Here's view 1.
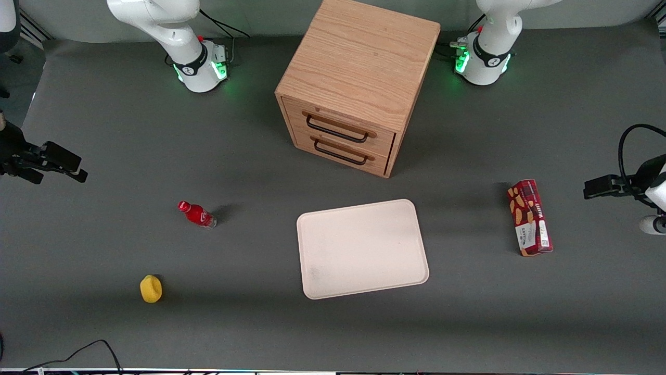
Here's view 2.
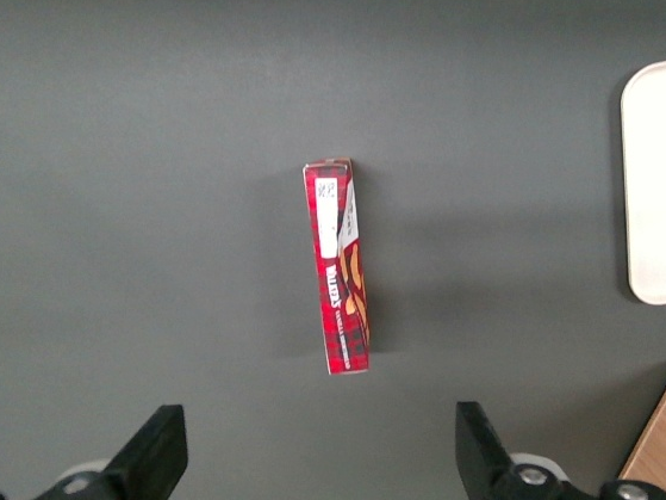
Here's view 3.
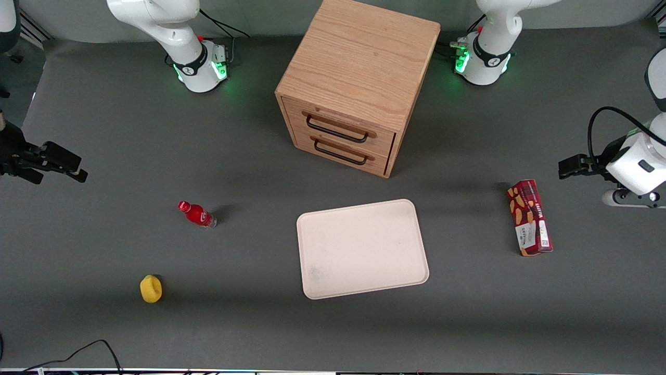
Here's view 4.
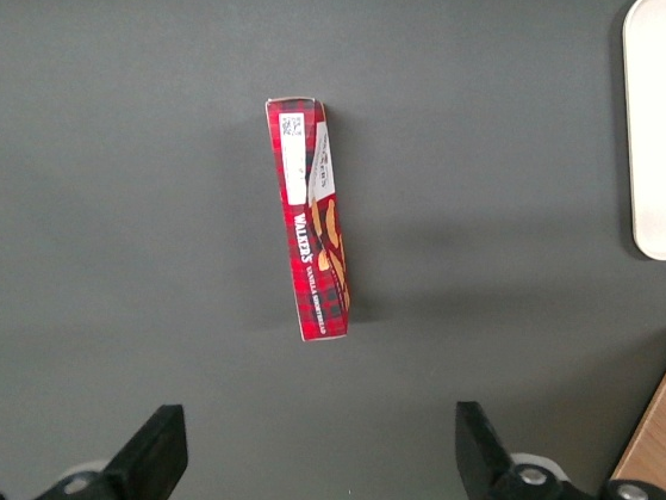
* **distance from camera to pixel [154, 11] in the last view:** 45 centimetres
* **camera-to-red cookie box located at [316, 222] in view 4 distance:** 41 centimetres
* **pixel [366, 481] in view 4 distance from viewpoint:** 56 centimetres
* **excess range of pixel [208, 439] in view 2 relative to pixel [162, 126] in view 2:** 9 centimetres
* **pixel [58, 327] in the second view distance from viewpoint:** 59 centimetres
